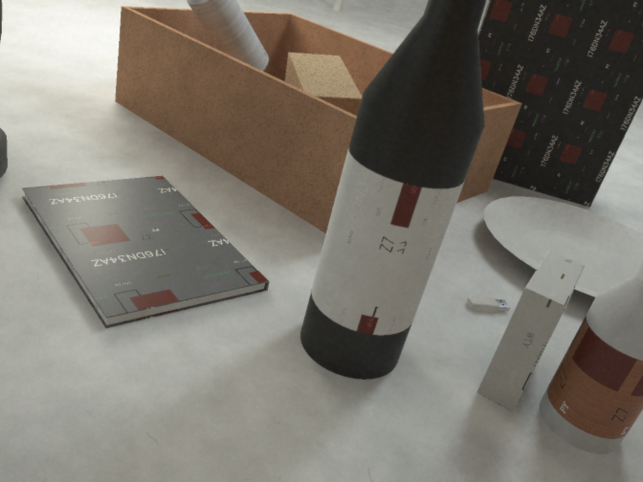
Hey, which is nearer the camera, the book at <140, 248> or the bottle at <619, 356>? Answer in a sentence.
Answer: In the comparison between the book at <140, 248> and the bottle at <619, 356>, the closer to the camera is the bottle.
Which one's nearer, the plug at <487, 304> or the spot at <13, 124>? Answer in a sentence.
Answer: Of the plug at <487, 304> and the spot at <13, 124>, the one in front from the camera's view is the plug at <487, 304>.
Compute the depth of the plate at <575, 241> in camera coordinates. Answer in a sentence.
Answer: In camera coordinates, the plate at <575, 241> has a depth of 0.725 meters.
I'd like the distance from the camera to the spot at <438, 155>. Answer in a sentence.
Answer: Seen from the camera, the spot at <438, 155> lies at a depth of 0.354 meters.
Which is farther out, the spot at <620, 420> or the spot at <386, 131>? Answer in a sentence.
Answer: Of the spot at <620, 420> and the spot at <386, 131>, the more remote from the camera is the spot at <620, 420>.
I'm wondering how far the plug at <487, 304> is from the plate at <575, 241>. Answer in a sentence.
Answer: The plate at <575, 241> and the plug at <487, 304> are 0.239 meters apart.
Looking at this photo, what's the depth of the spot at <8, 323>? Answer in a sentence.
Answer: The camera is separated from the spot at <8, 323> by 0.403 meters.
Determine whether the spot at <546, 481> is located at a distance greater than 0.8 meters from the camera. True or false?
Answer: false
